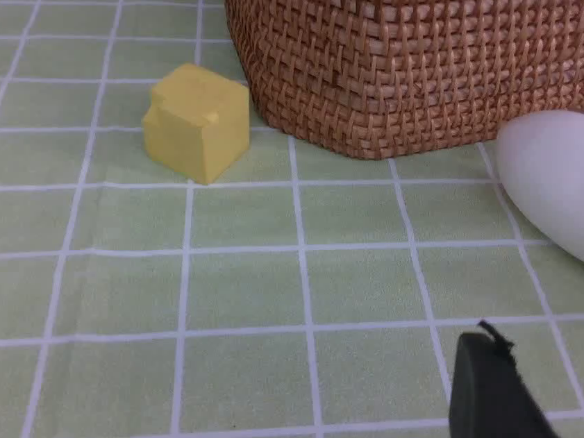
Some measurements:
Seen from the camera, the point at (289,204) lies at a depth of 275 millimeters.
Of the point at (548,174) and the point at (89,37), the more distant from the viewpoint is the point at (89,37).
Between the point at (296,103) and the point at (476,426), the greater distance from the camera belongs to the point at (296,103).
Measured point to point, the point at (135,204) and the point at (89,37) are 131 millimeters apart.
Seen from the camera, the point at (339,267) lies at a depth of 253 millimeters.
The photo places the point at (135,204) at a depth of 268 millimeters.
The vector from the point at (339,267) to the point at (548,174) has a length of 94 millimeters.
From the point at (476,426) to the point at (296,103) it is 218 millimeters.
